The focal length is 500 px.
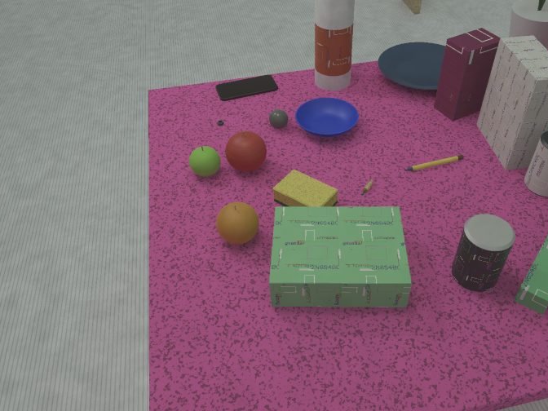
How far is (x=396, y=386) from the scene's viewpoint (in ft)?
2.24

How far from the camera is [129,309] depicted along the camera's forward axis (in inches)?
65.62

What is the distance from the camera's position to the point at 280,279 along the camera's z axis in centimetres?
74.8

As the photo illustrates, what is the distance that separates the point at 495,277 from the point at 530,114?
0.33 m

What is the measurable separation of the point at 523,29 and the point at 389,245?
0.79 metres

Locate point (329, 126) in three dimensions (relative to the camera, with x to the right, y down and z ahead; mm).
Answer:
(122, -174, 1105)

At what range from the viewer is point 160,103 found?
3.978 feet

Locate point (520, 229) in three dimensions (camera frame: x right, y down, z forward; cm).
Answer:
(43.8, 4.3, 86.8)

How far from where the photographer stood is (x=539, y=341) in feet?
2.35

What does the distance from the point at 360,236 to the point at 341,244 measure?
36 millimetres

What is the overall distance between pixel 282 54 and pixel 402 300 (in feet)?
7.47

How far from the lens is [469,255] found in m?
0.74

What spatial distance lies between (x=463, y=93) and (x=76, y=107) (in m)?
2.02

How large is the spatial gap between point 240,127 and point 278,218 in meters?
0.36

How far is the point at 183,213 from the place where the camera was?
947 mm

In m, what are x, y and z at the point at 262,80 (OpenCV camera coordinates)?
(-0.027, -0.310, 1.247)

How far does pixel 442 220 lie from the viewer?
0.89 m

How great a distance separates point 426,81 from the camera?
47.88 inches
